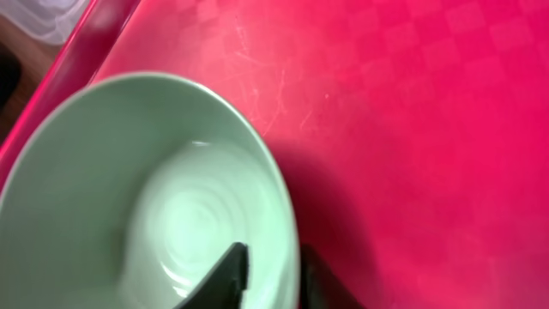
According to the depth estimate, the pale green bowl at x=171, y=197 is 130 mm from the camera.
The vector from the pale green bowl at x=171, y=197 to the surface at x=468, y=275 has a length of 126 mm.
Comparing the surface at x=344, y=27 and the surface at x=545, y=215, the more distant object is the surface at x=344, y=27.
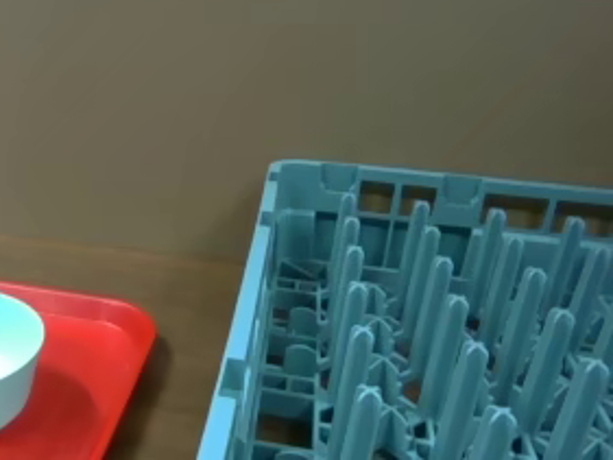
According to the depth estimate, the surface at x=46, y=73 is 578 mm from the camera.
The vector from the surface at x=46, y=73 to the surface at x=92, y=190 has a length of 109 mm.
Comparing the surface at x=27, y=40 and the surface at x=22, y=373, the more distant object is the surface at x=27, y=40.
